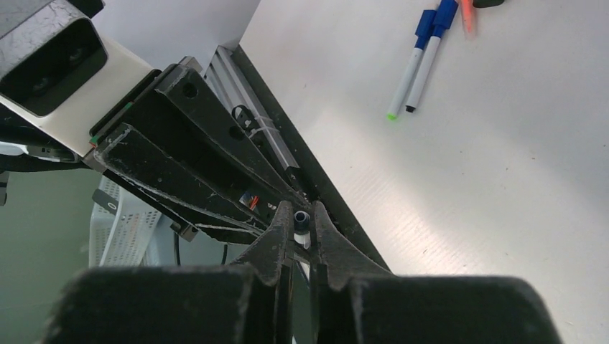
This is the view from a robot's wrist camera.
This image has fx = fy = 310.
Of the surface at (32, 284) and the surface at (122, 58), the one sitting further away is the surface at (32, 284).
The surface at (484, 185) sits 0.243 m from the camera.
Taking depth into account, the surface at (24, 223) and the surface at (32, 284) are 0.412 m apart.
